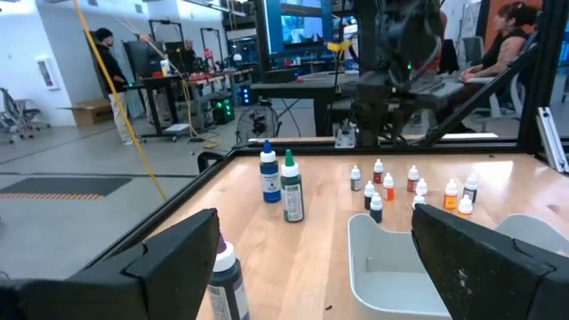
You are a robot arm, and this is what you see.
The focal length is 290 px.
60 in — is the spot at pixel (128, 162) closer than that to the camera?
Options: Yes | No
No
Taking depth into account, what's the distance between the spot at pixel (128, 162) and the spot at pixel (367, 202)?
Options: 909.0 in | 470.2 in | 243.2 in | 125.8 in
125.8 in
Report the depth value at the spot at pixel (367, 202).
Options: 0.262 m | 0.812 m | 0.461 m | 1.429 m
0.461 m
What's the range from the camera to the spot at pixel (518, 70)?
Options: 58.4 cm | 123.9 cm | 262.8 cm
58.4 cm
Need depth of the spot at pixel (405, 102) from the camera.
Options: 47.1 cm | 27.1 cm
47.1 cm
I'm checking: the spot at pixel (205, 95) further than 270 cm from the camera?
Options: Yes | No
Yes
